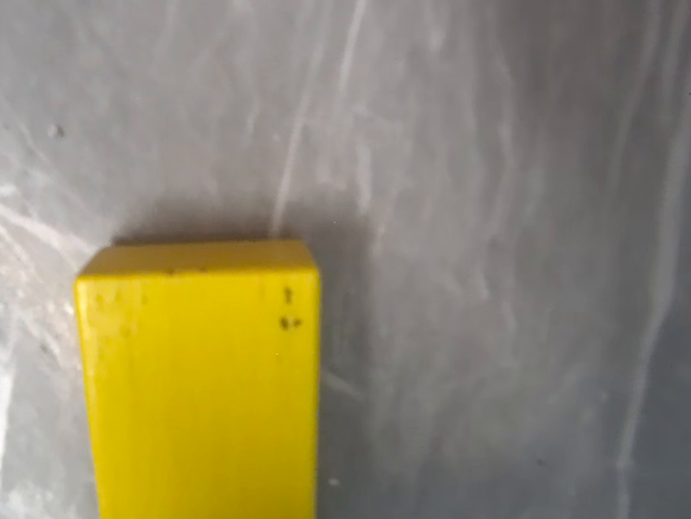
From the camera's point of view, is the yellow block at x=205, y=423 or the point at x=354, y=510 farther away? the point at x=354, y=510
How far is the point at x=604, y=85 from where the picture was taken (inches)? 3.2 inches
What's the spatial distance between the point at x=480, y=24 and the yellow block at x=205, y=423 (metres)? 0.058 metres
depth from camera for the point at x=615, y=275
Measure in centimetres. 8.8 centimetres
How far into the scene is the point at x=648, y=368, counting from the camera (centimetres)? 9.3 centimetres
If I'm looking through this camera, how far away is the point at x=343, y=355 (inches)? 3.3 inches
